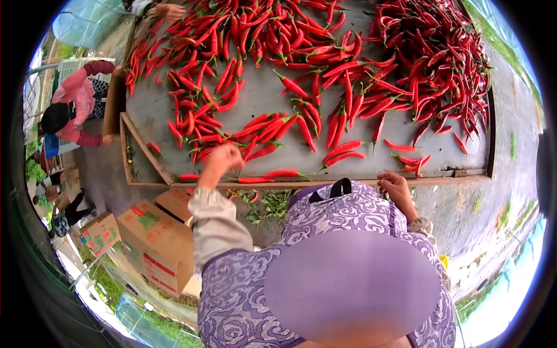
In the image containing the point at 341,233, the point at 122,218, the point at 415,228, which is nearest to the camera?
the point at 341,233

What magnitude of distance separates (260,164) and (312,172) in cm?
17.4

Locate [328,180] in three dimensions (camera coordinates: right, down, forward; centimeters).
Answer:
(16.4, 1.7, 58.5)

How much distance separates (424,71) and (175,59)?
94.7 cm

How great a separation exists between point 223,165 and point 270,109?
243 millimetres

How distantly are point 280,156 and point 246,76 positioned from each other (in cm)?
30.1

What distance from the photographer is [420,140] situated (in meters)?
0.463

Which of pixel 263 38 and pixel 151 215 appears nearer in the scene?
pixel 263 38

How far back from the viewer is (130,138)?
734 millimetres

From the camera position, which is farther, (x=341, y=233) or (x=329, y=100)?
(x=329, y=100)

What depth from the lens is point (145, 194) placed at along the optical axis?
1.671 m

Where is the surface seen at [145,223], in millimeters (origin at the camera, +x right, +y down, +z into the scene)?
(-832, 303, 849)

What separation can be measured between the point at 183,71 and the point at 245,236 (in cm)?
64.6

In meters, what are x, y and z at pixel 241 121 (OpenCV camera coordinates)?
(-0.131, -0.183, 0.585)

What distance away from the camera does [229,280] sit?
23.7 cm

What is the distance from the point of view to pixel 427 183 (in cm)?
46.7

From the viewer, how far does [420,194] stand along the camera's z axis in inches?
49.66

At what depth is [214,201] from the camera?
42.4 cm

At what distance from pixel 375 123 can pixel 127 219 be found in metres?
1.391

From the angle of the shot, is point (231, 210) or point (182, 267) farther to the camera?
point (182, 267)

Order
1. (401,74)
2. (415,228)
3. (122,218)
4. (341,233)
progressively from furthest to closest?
(122,218), (401,74), (415,228), (341,233)

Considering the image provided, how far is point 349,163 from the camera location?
54.1 cm

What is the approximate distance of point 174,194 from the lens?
1.215 meters
